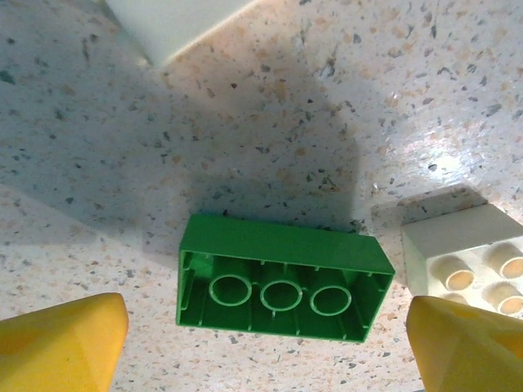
After the cream lego located at 467,261 and the green lego located at 283,282 trade places, the cream lego located at 467,261 ends up on which side of where it started in the image, right or left? left
If the cream lego located at 467,261 were stacked directly on top of the green lego located at 283,282, which way would the cream lego located at 467,261 have to shift sideways in the image: right or left? left
